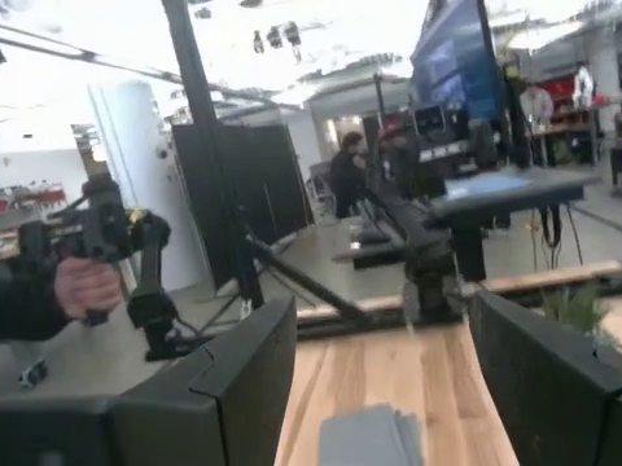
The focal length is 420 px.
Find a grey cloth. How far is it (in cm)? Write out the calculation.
Position in the image: (371, 438)
Edge pixels: (320, 434), (419, 434)
Span in the image = 419 - 320 = 99 px
True span ≈ 12.6 cm
Distance from the camera = focal length * true span / span in the image = 420 * 12.6 / 99 = 53.5 cm
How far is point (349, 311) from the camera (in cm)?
84.9
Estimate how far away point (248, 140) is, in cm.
500.5
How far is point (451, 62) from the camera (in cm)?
120.8
